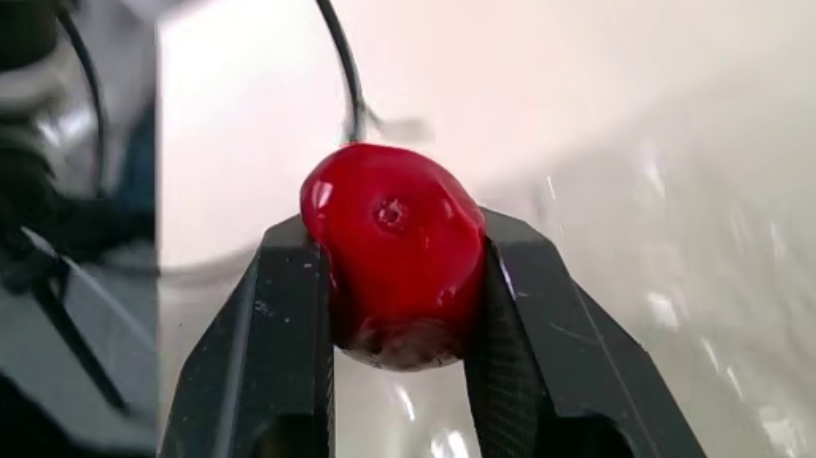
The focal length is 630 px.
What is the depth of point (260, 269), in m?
0.072
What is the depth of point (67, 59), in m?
0.267
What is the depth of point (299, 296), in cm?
6.8
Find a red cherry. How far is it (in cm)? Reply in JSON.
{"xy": [395, 221], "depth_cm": 7.8}
